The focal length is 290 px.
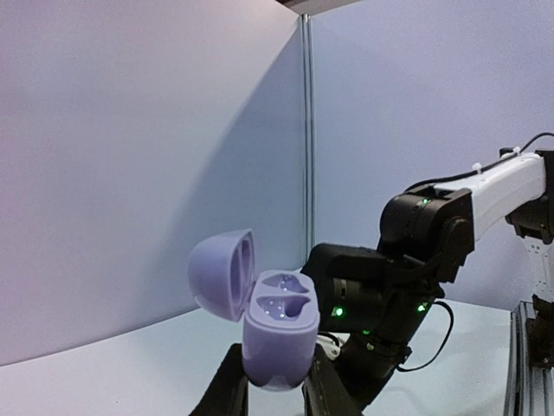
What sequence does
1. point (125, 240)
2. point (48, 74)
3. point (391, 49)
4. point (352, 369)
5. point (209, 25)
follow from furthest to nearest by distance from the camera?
point (391, 49)
point (209, 25)
point (125, 240)
point (48, 74)
point (352, 369)

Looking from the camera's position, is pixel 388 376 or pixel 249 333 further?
pixel 388 376

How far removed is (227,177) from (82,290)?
45.5 centimetres

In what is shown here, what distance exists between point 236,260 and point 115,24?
65.9cm

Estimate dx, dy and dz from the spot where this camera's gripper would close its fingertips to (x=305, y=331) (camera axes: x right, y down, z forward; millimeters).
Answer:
(7, -20, -23)

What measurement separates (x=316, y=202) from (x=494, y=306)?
0.687 meters

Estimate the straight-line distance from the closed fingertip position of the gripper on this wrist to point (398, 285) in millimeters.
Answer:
160

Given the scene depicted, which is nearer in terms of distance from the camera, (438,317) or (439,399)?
(439,399)

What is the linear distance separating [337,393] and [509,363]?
0.598 metres

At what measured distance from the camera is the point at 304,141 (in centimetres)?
101.5

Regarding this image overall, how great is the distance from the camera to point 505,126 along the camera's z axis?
593mm

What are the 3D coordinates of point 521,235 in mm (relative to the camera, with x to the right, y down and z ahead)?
(372, 47, 335)

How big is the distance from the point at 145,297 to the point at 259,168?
474 mm

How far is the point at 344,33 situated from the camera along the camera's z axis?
34.63 inches

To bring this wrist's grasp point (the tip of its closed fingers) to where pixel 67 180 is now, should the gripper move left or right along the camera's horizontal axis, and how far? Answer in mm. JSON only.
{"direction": "left", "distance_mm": 397}

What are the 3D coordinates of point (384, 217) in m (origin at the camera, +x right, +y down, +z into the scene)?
(0.102, 0.012, 0.261)

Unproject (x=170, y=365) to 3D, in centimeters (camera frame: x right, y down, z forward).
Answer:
(-19.6, 30.3, 47.5)

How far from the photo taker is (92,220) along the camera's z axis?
51.5 centimetres

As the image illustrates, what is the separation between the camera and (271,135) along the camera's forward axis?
888 mm

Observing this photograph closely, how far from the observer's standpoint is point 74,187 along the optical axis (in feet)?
1.579

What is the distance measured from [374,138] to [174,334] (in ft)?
2.544

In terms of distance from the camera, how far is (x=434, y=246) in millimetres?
209

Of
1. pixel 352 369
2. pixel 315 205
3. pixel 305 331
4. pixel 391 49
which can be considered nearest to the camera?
pixel 305 331

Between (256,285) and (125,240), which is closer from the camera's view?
(256,285)

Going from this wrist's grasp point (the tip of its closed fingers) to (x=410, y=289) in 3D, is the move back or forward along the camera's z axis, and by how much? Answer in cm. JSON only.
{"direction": "forward", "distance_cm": 12.6}

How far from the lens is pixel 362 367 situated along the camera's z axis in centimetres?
24.1

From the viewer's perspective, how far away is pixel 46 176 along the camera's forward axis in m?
0.436
